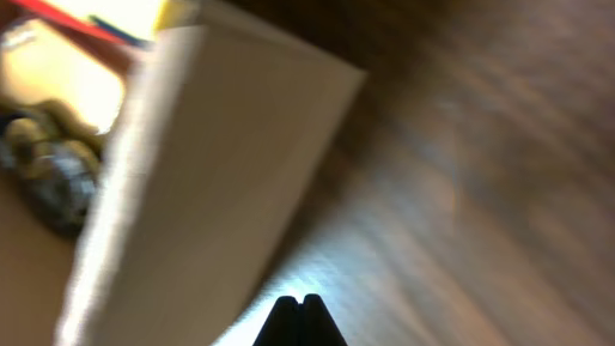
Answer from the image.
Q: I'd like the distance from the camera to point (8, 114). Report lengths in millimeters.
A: About 188 millimeters.
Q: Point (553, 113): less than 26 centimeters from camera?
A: Yes.
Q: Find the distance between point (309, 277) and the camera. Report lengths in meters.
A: About 0.163 meters.
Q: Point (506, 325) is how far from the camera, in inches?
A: About 5.4 inches.
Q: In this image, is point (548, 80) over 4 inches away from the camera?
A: Yes.
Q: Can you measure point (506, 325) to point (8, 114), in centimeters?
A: About 24.0 centimeters.
